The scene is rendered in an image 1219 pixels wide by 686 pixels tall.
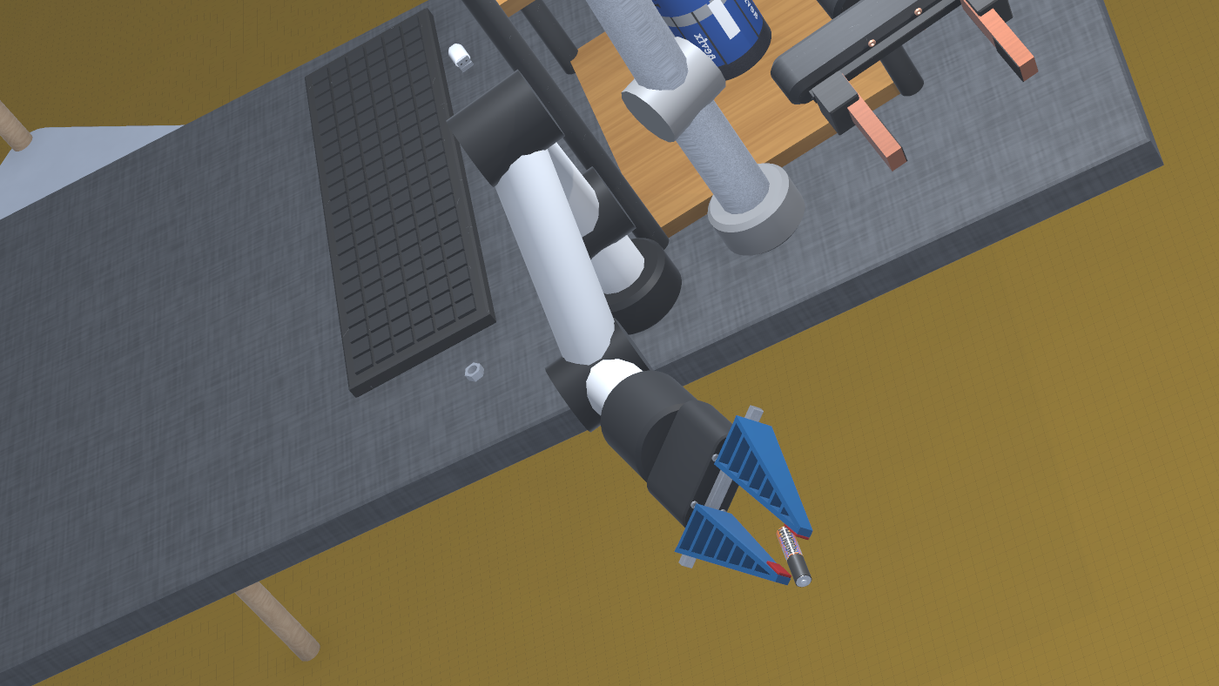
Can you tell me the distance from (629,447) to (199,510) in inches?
20.24

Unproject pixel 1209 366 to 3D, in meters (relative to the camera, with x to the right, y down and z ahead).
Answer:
(0.611, 0.023, 2.981)

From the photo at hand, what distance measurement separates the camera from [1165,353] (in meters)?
3.022

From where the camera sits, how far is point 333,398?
2332 mm

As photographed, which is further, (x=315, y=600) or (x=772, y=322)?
(x=315, y=600)

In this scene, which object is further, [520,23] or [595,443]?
[595,443]

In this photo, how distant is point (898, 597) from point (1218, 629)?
36.0cm

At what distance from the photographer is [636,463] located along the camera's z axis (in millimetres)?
1937

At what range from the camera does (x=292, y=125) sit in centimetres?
261.8

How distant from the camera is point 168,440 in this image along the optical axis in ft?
7.890

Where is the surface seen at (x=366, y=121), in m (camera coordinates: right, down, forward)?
(-0.210, -0.192, 2.532)

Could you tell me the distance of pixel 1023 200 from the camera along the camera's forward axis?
6.843 feet

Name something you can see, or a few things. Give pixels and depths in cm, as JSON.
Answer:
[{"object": "plug", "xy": [460, 57], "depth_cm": 253.8}, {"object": "nut", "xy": [474, 372], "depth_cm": 226.4}]

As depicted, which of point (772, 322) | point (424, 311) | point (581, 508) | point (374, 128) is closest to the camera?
point (772, 322)

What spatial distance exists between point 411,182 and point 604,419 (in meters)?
0.523

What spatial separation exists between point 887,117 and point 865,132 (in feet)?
1.532

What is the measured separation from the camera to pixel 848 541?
10.085 ft

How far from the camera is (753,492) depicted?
1.836 meters
